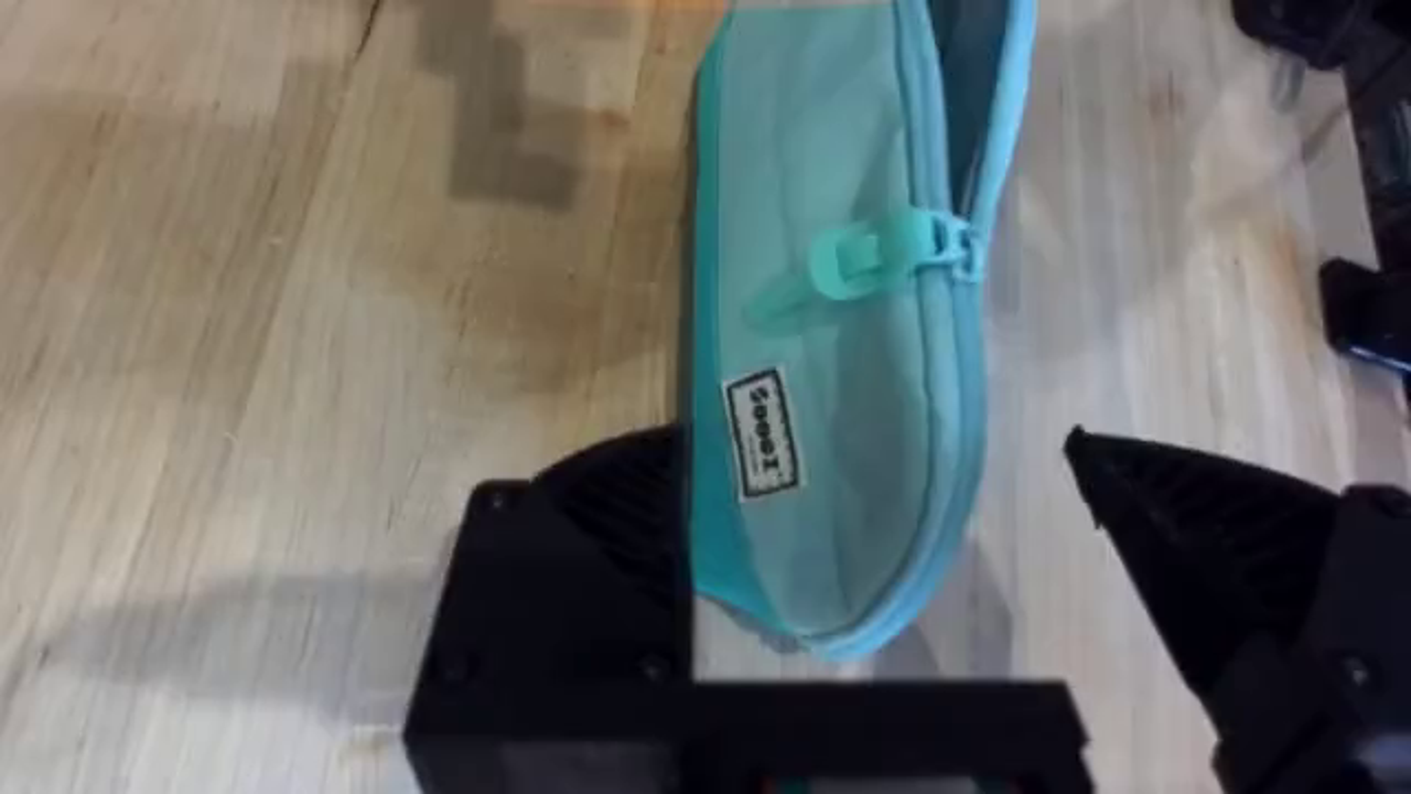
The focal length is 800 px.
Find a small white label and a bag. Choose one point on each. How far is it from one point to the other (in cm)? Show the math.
Small white label: at (757, 398), depth ~ 21.3 cm
Bag: at (860, 98), depth ~ 19.9 cm
Difference in the image plane ~ 7.8 cm
Depth difference = 21.3 - 19.9 = 1.4 cm
Straight-line distance = sqrt(difference in the image plane**2 + depth difference**2) = sqrt(7.8**2 + 1.4**2) = 7.9 cm
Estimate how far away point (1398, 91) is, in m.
0.417
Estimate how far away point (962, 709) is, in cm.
10.7
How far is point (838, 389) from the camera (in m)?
0.193
